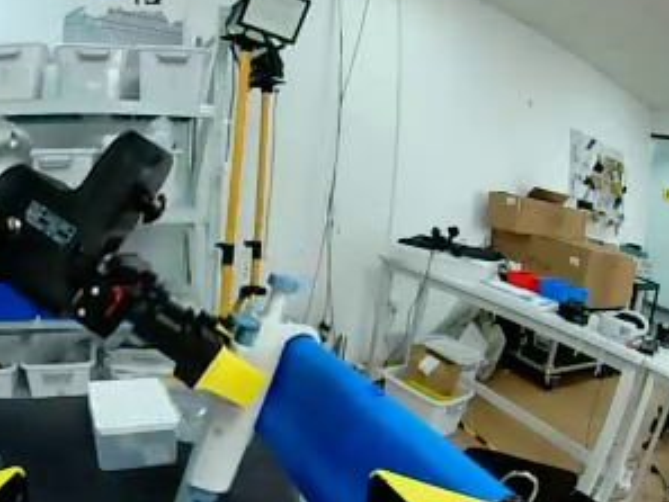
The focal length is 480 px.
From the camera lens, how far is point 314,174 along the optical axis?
8.668 feet

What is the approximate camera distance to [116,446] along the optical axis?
0.482 metres

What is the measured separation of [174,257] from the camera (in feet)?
7.445

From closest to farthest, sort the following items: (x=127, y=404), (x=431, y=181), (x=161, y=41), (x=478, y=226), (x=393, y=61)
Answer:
(x=127, y=404) → (x=161, y=41) → (x=393, y=61) → (x=431, y=181) → (x=478, y=226)

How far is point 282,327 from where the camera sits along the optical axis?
273 mm

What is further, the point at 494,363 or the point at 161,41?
the point at 494,363

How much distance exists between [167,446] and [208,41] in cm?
204.4

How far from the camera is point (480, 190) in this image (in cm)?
333.7

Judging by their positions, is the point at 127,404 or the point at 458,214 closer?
the point at 127,404

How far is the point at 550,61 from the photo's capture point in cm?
362.1

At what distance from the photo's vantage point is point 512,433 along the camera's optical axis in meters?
2.285

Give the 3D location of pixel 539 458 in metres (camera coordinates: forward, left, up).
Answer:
(2.063, -1.087, -0.954)

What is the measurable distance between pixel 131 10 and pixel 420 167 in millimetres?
1927

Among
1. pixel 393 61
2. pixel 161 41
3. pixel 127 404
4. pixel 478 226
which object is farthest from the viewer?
pixel 478 226

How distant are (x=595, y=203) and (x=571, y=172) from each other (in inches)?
18.22

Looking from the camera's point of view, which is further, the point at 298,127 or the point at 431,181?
the point at 431,181

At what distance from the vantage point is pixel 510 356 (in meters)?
3.237

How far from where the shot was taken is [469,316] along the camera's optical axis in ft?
10.643

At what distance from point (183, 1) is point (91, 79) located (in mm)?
874

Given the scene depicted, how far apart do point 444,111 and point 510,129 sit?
0.713 m

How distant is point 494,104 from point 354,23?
126.6 cm

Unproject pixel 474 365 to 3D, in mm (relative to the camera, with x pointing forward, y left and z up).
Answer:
(2679, -850, -637)

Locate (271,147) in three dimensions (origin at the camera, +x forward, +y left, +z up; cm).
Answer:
(247.4, 31.6, 55.1)
